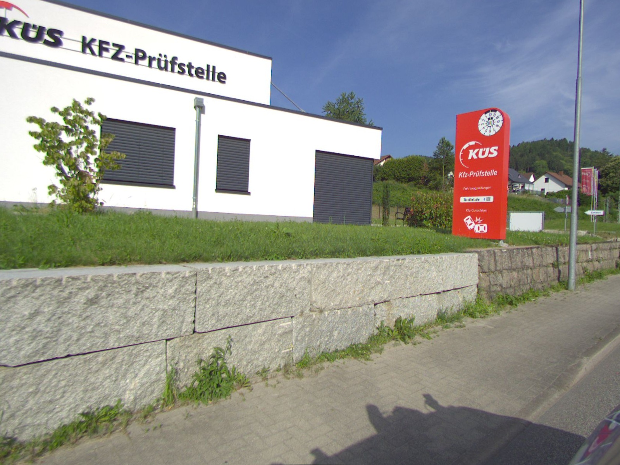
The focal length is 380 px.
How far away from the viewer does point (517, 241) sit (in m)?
9.19

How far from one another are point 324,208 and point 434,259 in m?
6.65

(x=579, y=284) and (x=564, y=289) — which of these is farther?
(x=579, y=284)

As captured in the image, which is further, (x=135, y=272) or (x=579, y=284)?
(x=579, y=284)

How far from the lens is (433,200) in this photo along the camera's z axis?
13711 millimetres

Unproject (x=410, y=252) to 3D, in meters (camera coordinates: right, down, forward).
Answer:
(1.57, 0.30, 5.99)

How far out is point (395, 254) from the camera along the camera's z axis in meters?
5.37

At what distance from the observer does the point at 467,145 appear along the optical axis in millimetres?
9559

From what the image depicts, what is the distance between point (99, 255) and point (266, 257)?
1.63 m

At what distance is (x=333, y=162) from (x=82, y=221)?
8594 millimetres

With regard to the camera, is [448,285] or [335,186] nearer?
[448,285]

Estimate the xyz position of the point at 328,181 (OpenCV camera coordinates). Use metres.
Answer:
(0.59, -1.53, 12.05)

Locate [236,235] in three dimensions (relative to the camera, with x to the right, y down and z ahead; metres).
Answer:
(-0.88, 0.04, 4.59)

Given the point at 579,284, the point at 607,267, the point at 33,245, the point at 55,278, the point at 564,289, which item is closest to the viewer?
the point at 55,278

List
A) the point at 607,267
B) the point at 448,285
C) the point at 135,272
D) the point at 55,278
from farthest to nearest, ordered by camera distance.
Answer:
the point at 607,267, the point at 448,285, the point at 135,272, the point at 55,278

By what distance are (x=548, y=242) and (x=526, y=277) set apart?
116 inches

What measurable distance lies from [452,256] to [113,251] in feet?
15.4

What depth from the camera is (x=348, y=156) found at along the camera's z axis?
1236 cm

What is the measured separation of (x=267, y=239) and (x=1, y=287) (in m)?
2.85

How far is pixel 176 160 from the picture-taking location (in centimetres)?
981

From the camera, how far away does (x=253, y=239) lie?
4.74 m

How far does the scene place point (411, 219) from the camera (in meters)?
13.7

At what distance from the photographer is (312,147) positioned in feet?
38.2
